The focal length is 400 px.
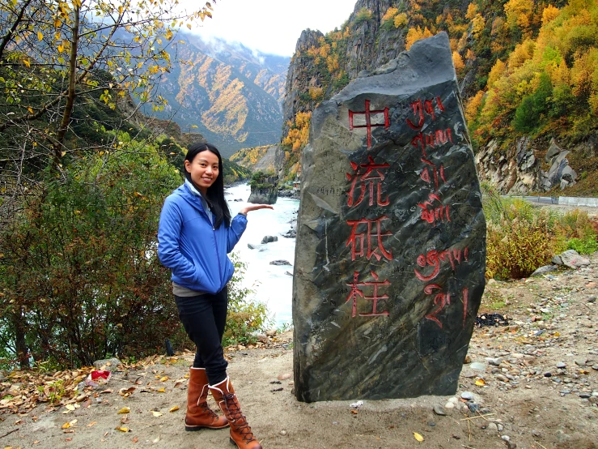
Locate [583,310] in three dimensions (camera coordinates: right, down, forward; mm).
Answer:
(3499, 1062, 4891)

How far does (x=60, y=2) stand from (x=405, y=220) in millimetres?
3350

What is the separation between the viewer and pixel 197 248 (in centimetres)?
244

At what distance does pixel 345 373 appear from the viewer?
312 cm

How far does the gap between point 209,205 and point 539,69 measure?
28.2 metres

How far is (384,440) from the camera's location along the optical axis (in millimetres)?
2717

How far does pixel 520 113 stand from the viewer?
77.4 feet

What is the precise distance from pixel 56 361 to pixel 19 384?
724mm

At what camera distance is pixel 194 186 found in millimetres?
2562

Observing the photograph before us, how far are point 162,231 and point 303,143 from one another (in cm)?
6529

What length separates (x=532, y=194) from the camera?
2078 cm

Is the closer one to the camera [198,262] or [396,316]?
[198,262]

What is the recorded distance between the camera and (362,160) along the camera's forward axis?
297 cm

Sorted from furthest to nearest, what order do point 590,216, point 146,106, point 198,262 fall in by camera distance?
point 590,216 → point 146,106 → point 198,262

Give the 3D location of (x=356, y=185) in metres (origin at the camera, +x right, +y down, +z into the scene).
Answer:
(0.43, -0.29, 2.98)

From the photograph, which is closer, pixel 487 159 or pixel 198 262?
pixel 198 262

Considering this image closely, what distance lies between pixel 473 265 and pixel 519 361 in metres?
1.48

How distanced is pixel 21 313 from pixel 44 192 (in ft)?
4.37

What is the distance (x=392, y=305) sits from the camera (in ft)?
10.1

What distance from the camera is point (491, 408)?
3.04 m

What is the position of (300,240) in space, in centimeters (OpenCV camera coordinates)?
(1, 12, 299)

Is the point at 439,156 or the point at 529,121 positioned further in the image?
the point at 529,121

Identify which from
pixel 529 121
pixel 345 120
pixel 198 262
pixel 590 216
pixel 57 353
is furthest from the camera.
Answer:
pixel 529 121
